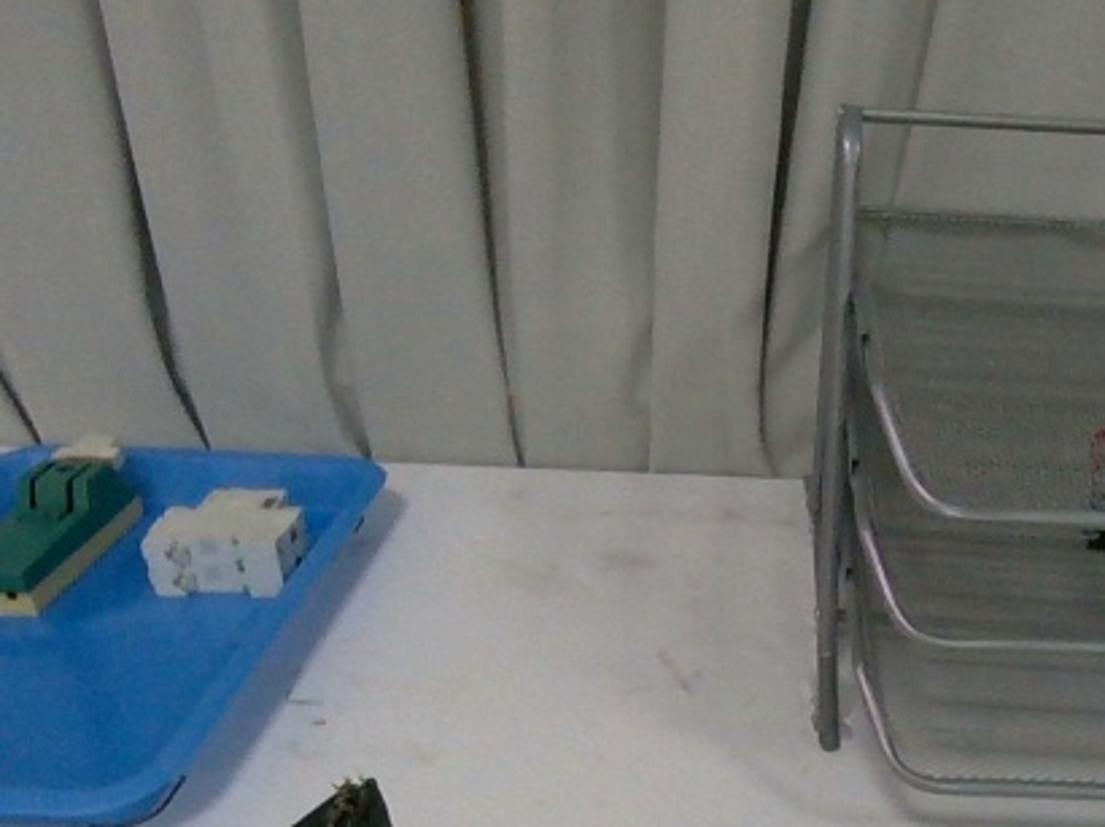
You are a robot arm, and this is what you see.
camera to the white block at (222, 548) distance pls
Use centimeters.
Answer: Looks like 58 cm.
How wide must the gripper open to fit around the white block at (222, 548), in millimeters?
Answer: Looks like 86 mm.
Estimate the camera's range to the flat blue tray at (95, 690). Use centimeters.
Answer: That's 52 cm.
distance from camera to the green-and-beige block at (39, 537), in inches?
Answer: Approximately 23 in.
